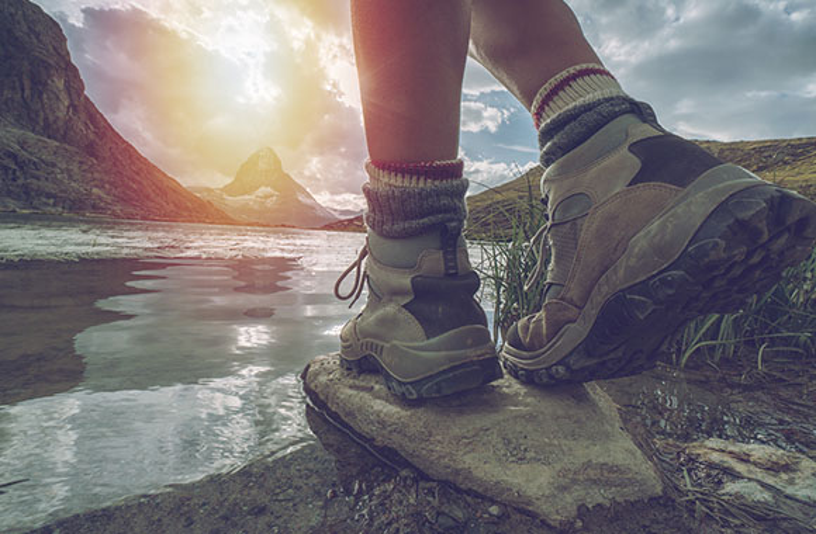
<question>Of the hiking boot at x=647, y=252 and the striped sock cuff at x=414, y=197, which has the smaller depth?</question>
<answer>I'd say the hiking boot.</answer>
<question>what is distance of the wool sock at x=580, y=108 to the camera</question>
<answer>The wool sock at x=580, y=108 sits about 50.1 cm away.</answer>
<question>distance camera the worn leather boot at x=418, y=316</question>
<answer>It's 50.7 cm away.</answer>
